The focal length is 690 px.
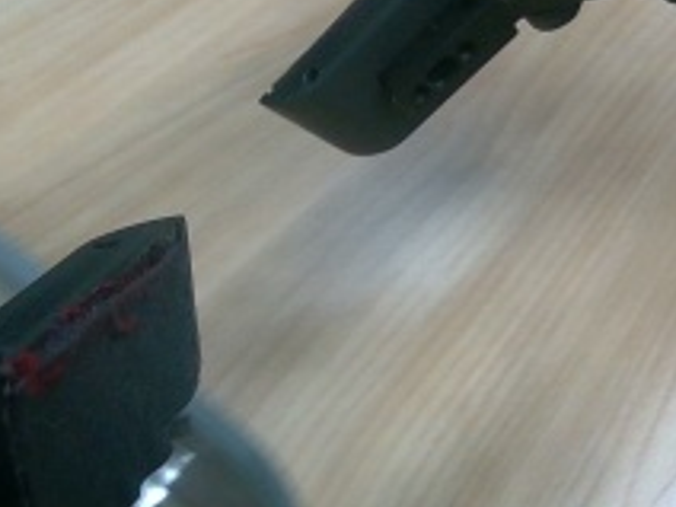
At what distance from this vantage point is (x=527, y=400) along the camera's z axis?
211 millimetres

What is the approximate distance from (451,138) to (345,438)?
126mm

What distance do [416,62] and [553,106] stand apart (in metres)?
0.189

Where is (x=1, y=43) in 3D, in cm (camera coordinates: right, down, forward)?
(-13.9, -8.8, 30.9)

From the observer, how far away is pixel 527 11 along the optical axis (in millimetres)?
106

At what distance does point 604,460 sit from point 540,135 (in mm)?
132

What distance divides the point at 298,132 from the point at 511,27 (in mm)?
171

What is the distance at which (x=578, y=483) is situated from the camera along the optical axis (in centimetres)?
19.7

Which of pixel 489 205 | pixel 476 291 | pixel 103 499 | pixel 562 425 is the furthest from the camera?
pixel 489 205

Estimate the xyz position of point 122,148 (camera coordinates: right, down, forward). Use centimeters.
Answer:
(-8.0, -4.0, 27.4)

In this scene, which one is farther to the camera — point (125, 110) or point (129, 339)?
point (125, 110)

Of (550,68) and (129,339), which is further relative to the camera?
(550,68)

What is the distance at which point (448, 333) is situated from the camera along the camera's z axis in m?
0.225

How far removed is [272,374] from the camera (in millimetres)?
221

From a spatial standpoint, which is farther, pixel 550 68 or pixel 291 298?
pixel 550 68

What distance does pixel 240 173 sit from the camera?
26.6 centimetres

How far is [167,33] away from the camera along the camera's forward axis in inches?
12.22

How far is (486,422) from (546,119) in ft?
0.438

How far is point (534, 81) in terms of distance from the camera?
289mm

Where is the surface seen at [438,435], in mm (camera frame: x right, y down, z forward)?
(31, 54, 207)

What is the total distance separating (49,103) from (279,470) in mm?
176

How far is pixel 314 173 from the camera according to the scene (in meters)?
0.264

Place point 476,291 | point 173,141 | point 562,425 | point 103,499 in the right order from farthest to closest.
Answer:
point 173,141 → point 476,291 → point 562,425 → point 103,499
